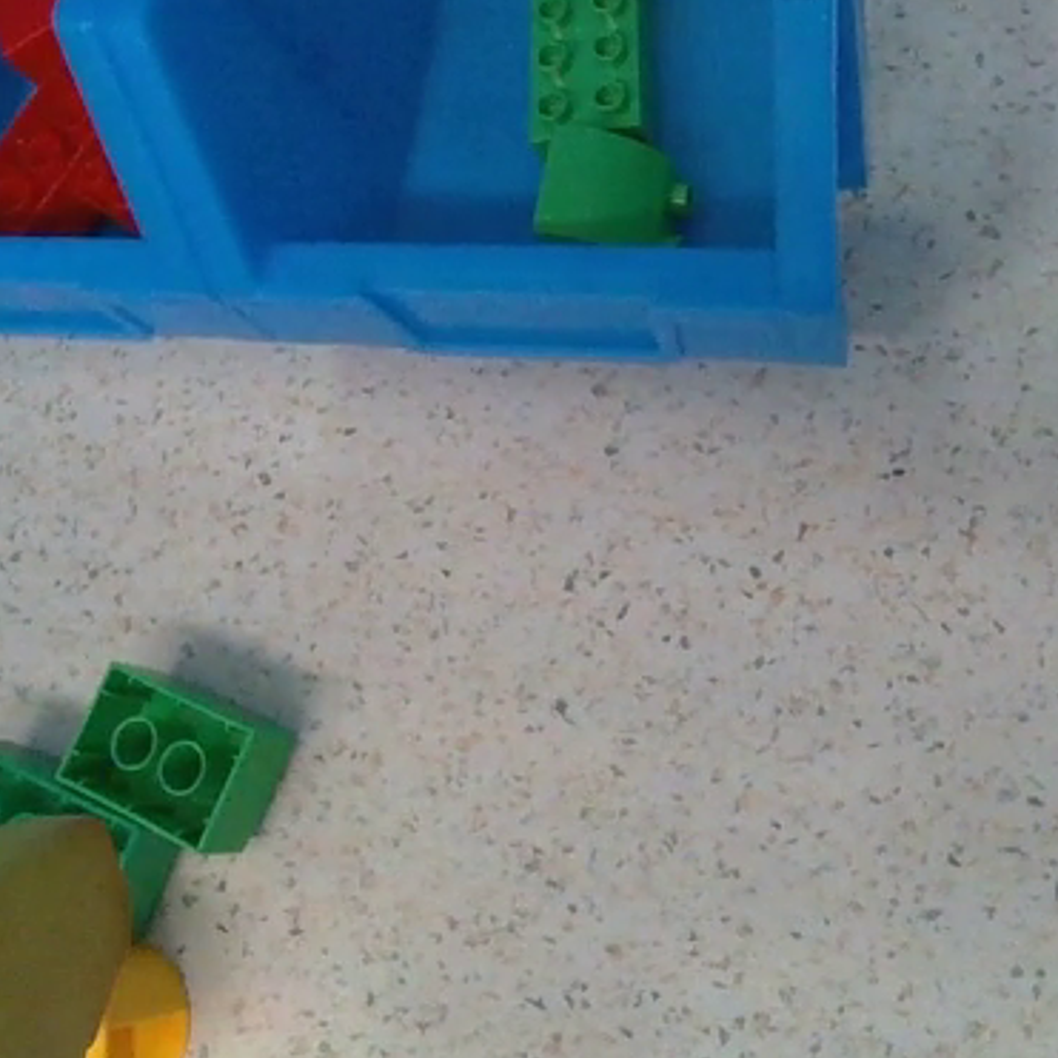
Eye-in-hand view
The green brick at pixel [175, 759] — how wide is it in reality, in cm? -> around 3.5cm
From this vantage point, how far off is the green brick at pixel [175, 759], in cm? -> around 27.8cm
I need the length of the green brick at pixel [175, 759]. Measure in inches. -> around 2.1in
